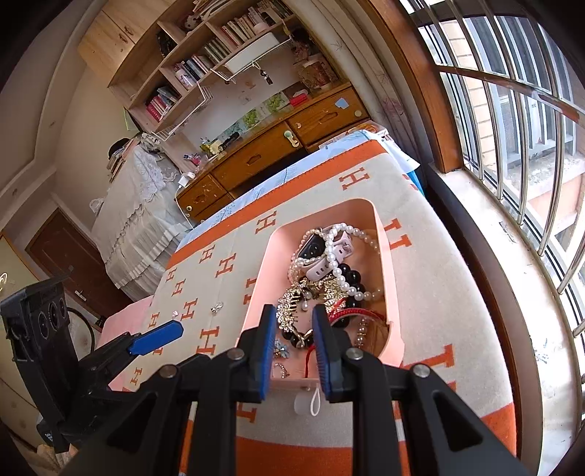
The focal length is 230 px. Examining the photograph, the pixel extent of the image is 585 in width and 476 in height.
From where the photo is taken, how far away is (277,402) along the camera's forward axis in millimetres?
172

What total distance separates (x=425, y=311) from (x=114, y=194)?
2065 mm

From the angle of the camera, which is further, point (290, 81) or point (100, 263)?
point (100, 263)

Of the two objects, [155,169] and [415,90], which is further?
[155,169]

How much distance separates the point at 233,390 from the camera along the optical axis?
0.062 metres

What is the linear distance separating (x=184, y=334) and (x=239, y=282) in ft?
0.462

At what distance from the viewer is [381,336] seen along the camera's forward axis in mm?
160

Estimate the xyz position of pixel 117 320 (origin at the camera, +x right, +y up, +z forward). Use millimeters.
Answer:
(-1220, -474, 1149)

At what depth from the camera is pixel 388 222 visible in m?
0.234

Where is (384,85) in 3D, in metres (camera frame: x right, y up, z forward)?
(0.369, 0.679, 0.666)

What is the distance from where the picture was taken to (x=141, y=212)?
129.2 centimetres

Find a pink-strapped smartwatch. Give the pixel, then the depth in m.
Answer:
[311, 248], 0.251 m

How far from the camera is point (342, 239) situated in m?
0.208

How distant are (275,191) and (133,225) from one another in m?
1.469

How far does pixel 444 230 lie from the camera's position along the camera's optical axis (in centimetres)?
18.4

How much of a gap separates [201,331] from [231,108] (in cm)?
151.7

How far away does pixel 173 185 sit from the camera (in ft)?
4.401

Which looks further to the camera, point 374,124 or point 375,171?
point 374,124
